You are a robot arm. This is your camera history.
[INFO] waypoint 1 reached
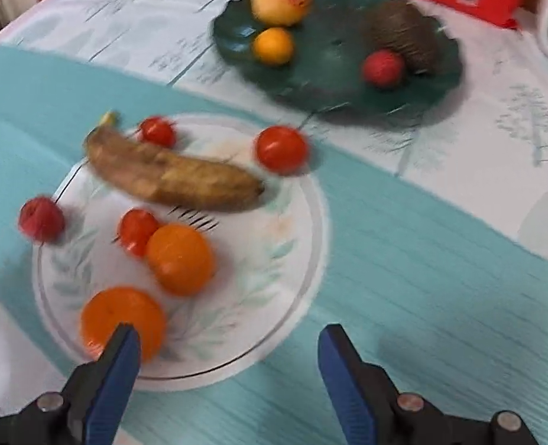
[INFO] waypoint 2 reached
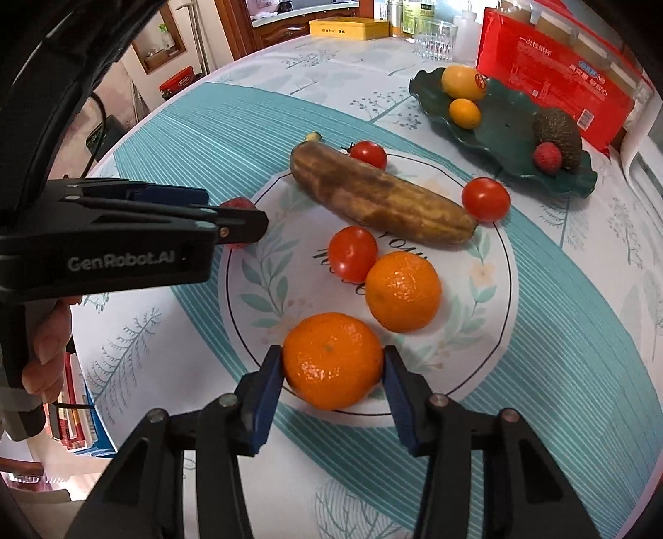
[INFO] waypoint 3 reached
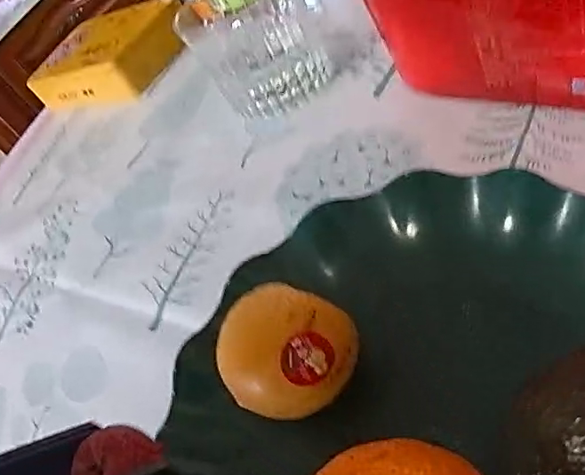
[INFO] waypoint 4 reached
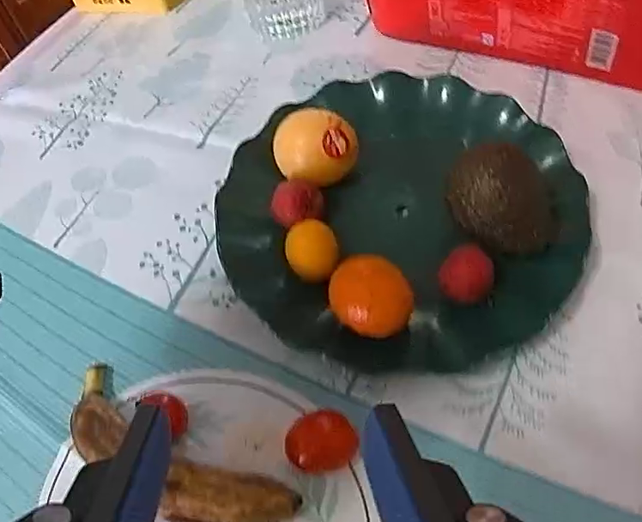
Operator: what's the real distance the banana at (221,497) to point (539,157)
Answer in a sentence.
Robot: It comes to 29.1 centimetres.
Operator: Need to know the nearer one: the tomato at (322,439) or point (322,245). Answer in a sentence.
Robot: The tomato at (322,439) is closer.
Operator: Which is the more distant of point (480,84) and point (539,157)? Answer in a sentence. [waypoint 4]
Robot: My answer is point (480,84).
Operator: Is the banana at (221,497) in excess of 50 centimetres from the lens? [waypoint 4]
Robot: No
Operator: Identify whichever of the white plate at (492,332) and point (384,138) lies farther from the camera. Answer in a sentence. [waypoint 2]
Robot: The farther one is point (384,138).
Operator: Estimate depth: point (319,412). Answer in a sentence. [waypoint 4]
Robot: Point (319,412) sits about 25.8 centimetres away.
